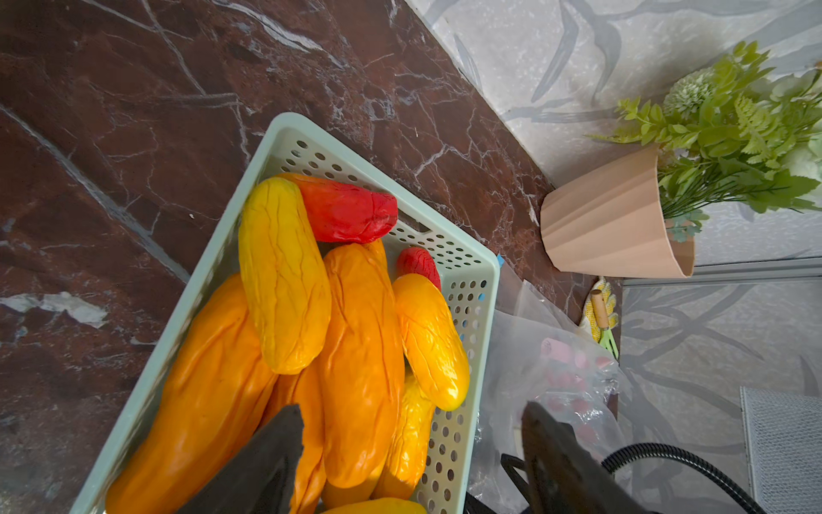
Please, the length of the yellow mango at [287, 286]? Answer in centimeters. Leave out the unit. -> 11.3
